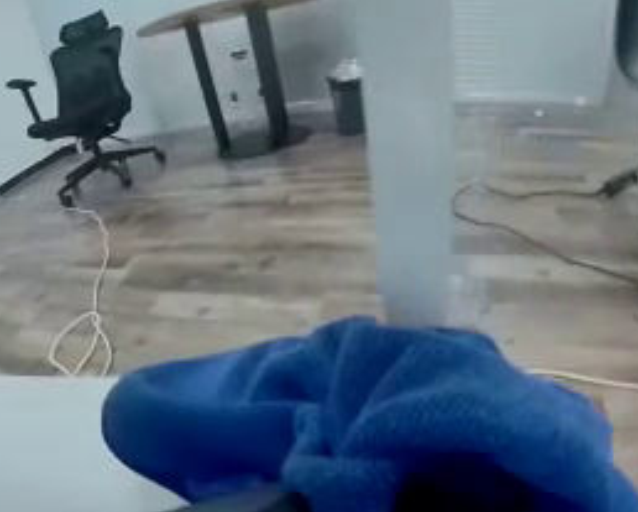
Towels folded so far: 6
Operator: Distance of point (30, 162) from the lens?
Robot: About 3.11 metres from the camera.
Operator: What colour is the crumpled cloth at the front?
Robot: The crumpled cloth is blue.
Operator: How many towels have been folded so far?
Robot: 6 towels
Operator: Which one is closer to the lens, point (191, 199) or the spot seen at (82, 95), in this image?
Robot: That's point (191, 199).
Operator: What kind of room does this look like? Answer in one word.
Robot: Office
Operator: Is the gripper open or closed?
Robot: Can't tell, the jaws aren't clearly visible
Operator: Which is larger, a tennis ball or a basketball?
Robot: A basketball
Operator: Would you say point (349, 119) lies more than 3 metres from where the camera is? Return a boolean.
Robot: false
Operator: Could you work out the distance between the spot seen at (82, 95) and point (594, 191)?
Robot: 2.72 metres
